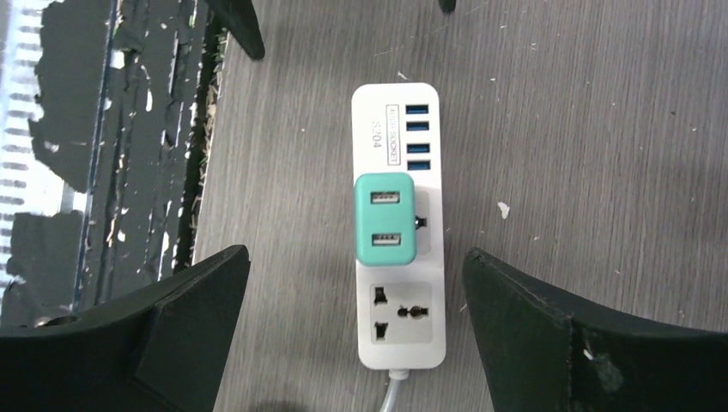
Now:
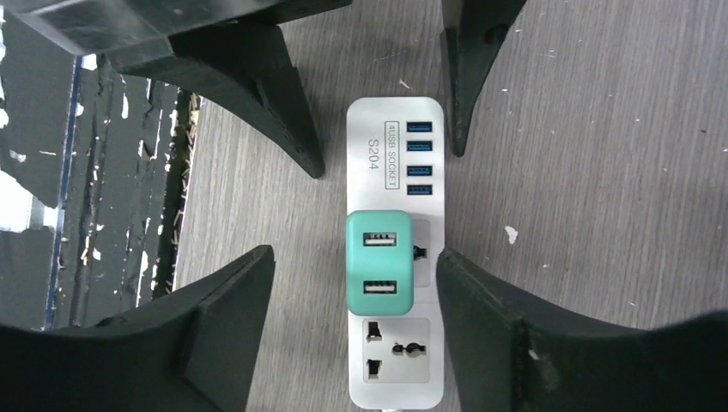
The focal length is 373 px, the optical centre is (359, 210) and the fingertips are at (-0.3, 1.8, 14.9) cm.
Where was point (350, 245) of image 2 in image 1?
[359, 203]
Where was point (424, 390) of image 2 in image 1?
[427, 350]
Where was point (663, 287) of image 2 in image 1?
[645, 255]
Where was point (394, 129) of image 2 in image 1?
[394, 111]
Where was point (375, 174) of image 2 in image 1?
[378, 152]
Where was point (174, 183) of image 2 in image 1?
[193, 170]
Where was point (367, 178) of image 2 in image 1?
[370, 155]
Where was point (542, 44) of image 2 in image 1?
[524, 38]
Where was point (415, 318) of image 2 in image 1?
[418, 281]
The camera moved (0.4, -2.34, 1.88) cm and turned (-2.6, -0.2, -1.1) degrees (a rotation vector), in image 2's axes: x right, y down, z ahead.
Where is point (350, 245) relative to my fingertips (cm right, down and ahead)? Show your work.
Match in image 1: (359, 203)
Lens distortion: small
With the camera's turn undone = (359, 203) rotated by (2.6, 0.2, 1.1) degrees = (361, 186)
Shift in y = 186 - 245 = -59 px
Pixels from centre = 186 - 210 = -24 px
Depth = (focal length × move down - pixels from centre × move ahead) / shift = (373 × (-2.34) - (-24) × 1.88) / (-59) = (-872.82 - (-45.12)) / (-59) = -827.7 / (-59) = 14.0 cm
Right of the camera = (x - centre x) × depth / focal length = (350 - 359) × 14.0 / 373 = -0.3 cm
Down from the camera = (y - centre y) × depth / focal length = (245 - 210) × 14.0 / 373 = 1.3 cm
From the fingertips = (right, down, depth) - fingertips = (-0.3, 1.3, 14.0) - (-0.3, 1.8, 14.9) = (0.0, -0.5, -0.9) cm
Would the fingertips close on that exact spot? maybe
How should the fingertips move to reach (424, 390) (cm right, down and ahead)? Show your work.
Match in image 1: (427, 350)
Lens distortion: small
With the camera's turn undone = (427, 350) rotated by (2.6, 0.2, 1.1) degrees = (425, 332)
Shift in y = 332 - 390 = -58 px
Pixels from centre = 332 - 210 = 122 px
Depth = (focal length × move down - pixels from centre × move ahead) / shift = (373 × (-2.34) - 122 × 1.88) / (-58) = (-872.82 - 229.36) / (-58) = -1102.18 / (-58) = 19.0 cm
Right of the camera = (x - centre x) × depth / focal length = (424 - 359) × 19.0 / 373 = 3.3 cm
Down from the camera = (y - centre y) × depth / focal length = (390 - 210) × 19.0 / 373 = 9.2 cm
From the fingertips = (right, down, depth) - fingertips = (3.3, 9.2, 19.0) - (-0.3, 1.8, 14.9) = (3.6, 7.4, 4.1) cm
Would the fingertips close on that exact spot? no
